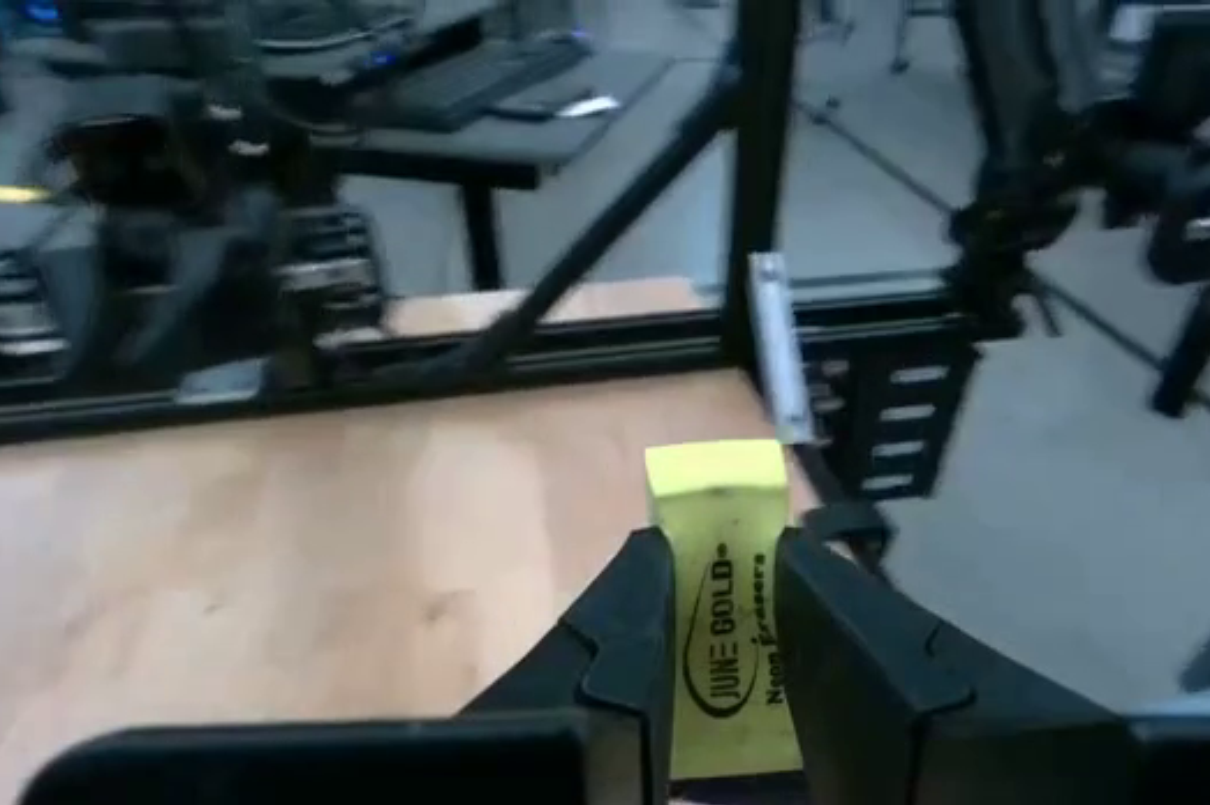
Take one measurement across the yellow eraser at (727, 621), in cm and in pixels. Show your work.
True size ≈ 4.8 cm
Edges: (714, 443), (740, 775)
Size in the image = √((740 − 714)² + (775 − 443)²) = 333 px
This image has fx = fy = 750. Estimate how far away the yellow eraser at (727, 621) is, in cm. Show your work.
Depth = focal length × true size / size in the image = 750 × 4.8 / 333 = 10.8 cm
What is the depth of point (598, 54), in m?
1.26
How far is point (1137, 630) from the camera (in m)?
1.47
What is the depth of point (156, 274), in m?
0.32
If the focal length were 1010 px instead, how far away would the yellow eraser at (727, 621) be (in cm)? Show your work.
Depth = focal length × true size / size in the image = 1010 × 4.8 / 333 = 14.6 cm
